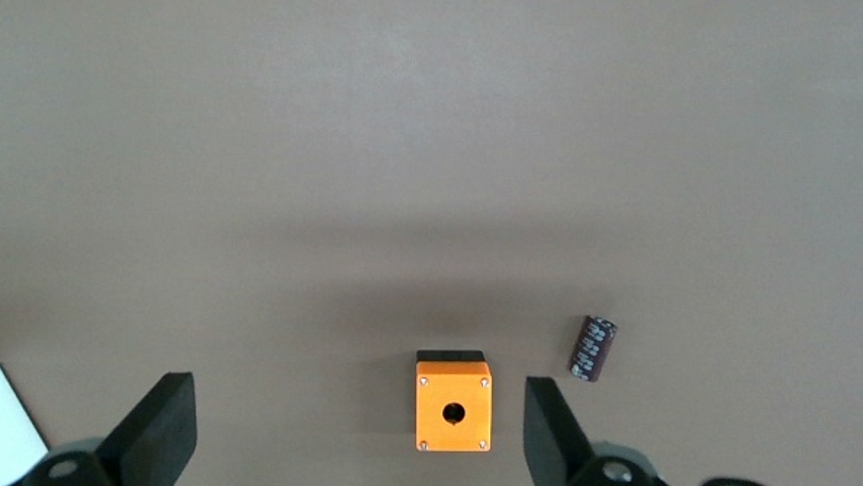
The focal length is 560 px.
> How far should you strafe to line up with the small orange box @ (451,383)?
Right by 6.1 cm
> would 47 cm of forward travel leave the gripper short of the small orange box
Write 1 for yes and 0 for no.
0
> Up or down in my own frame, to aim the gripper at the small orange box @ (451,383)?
Down
